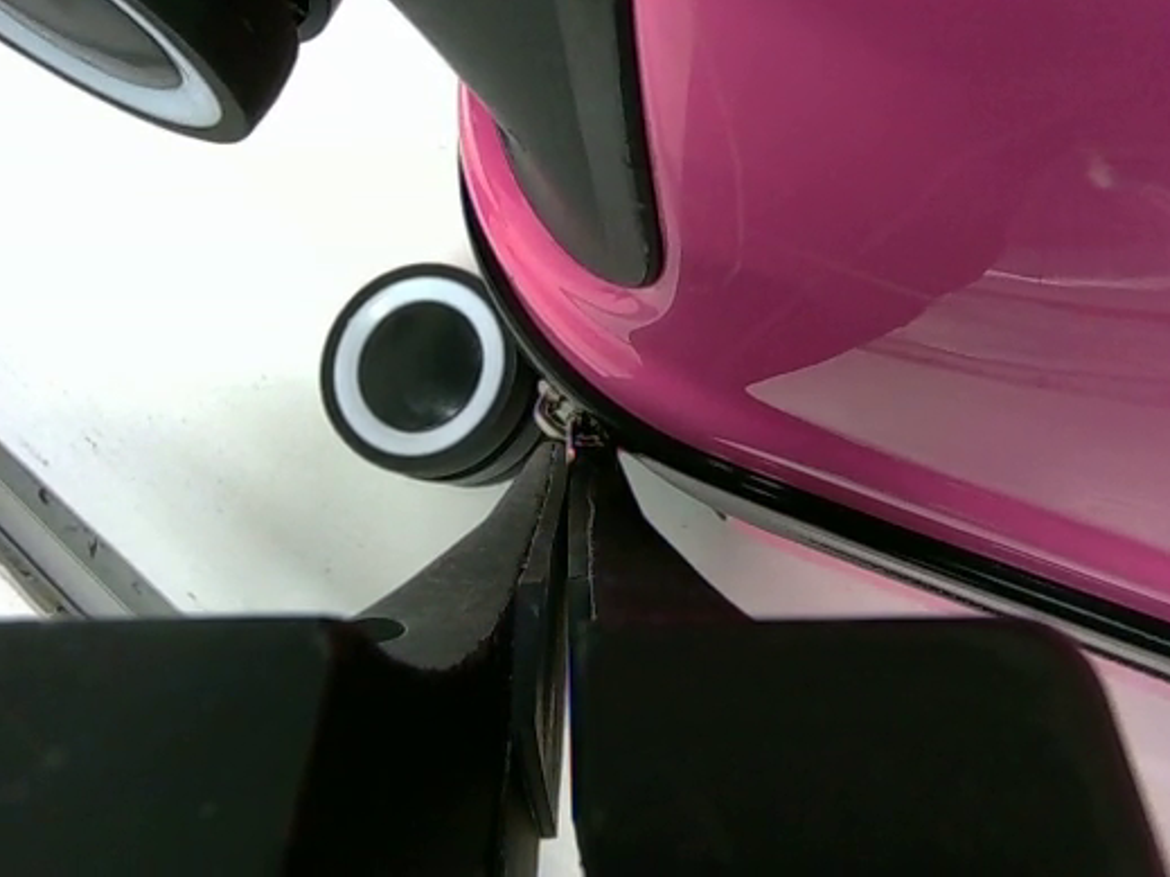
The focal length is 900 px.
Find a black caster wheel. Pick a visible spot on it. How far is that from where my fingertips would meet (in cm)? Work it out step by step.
Where the fingertips would meet: pixel (577, 458), depth: about 14.9 cm
Black caster wheel: pixel (431, 391), depth: about 22.5 cm
Forward = object depth - fingertip depth = 22.5 - 14.9 = 7.6 cm
Right of the fingertips: about -3.9 cm
Down from the fingertips: about -0.7 cm
Distance = sqrt(forward^2 + right^2 + down^2) = sqrt(7.6^2 + (-3.9)^2 + (-0.7)^2) = 8.6 cm
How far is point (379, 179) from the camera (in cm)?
30.5
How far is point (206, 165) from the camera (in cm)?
31.9
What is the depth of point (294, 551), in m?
0.260
